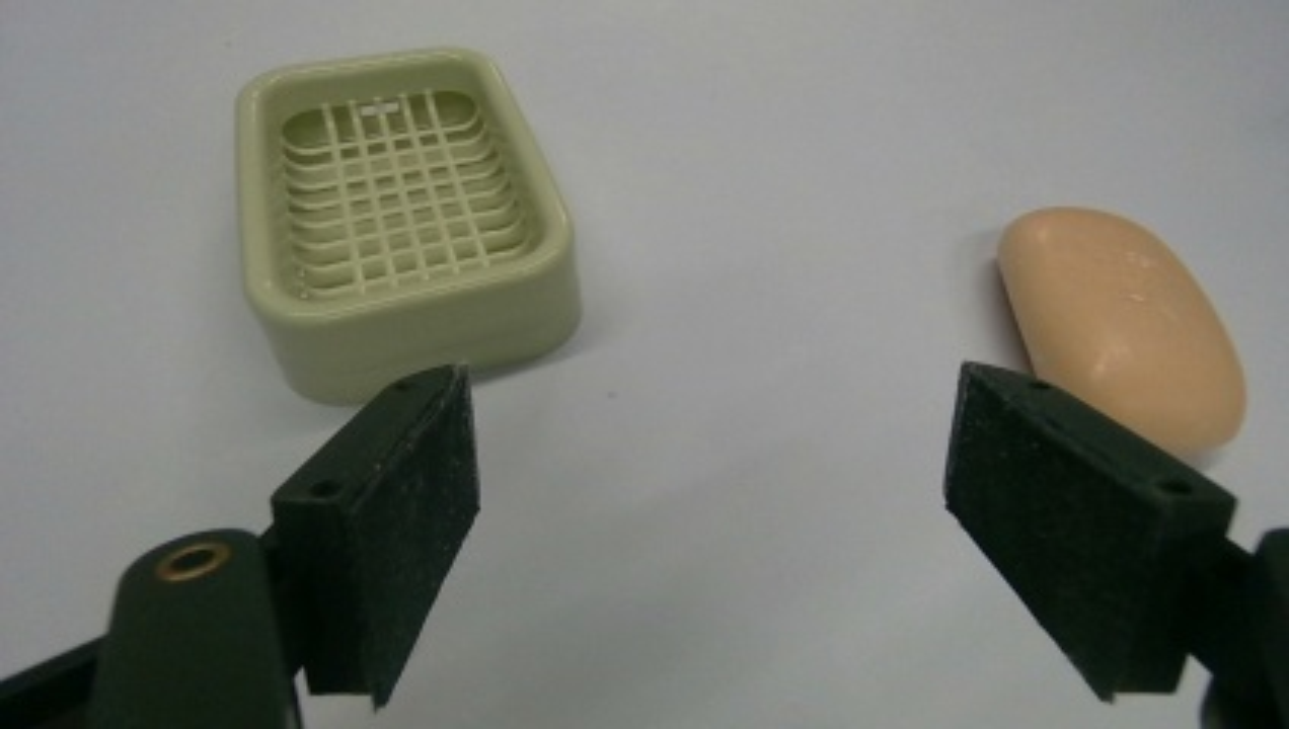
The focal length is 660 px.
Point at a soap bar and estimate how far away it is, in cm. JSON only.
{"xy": [1120, 320], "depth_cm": 18.1}
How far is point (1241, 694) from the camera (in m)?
0.06
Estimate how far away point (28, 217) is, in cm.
21.6
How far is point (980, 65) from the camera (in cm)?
31.3
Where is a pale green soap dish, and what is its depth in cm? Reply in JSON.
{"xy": [402, 217], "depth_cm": 20.4}
